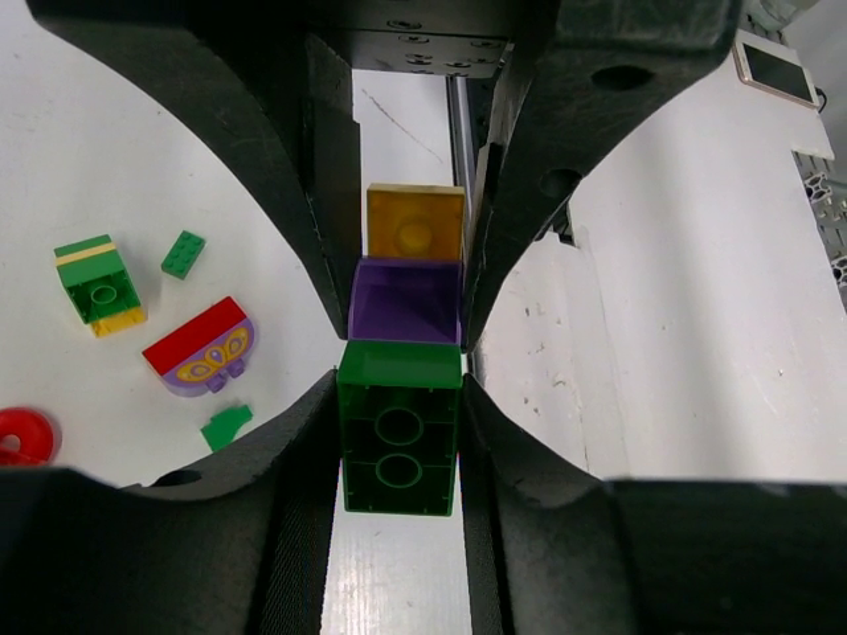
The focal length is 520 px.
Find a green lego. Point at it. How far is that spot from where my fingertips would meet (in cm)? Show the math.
Where the fingertips would meet: pixel (401, 382), depth: about 14.9 cm
Green lego: pixel (399, 386), depth: about 13.2 cm
Ahead = object depth - fingertip depth = 13.2 - 14.9 = -1.7 cm
Right of the fingertips: about 0.0 cm
Down from the fingertips: about -0.1 cm
Distance = sqrt(ahead^2 + right^2 + down^2) = sqrt((-1.7)^2 + 0.0^2 + (-0.1)^2) = 1.7 cm
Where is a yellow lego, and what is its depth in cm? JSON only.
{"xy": [110, 324], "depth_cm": 33.1}
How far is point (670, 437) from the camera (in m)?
0.484
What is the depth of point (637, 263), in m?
0.541
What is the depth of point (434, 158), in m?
0.479
